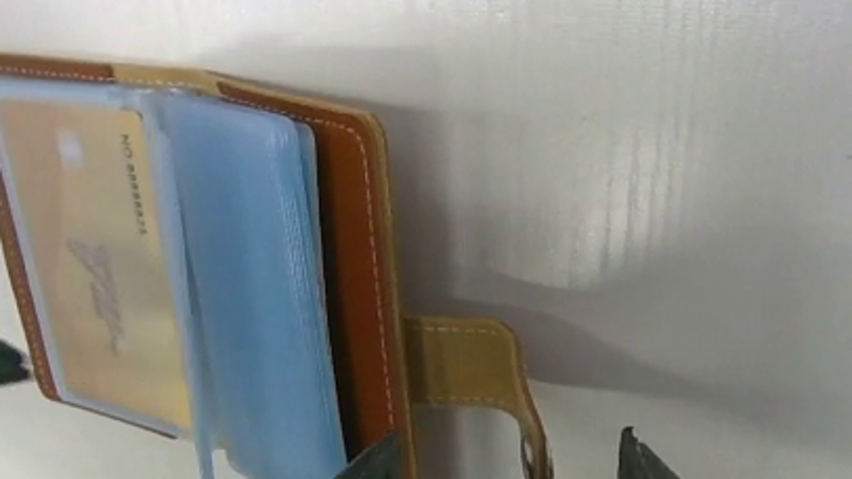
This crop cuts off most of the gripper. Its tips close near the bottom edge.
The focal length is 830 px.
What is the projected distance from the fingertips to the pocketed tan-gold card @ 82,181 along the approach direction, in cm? roughly 8.8 centimeters
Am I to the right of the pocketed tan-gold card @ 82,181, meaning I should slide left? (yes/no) yes
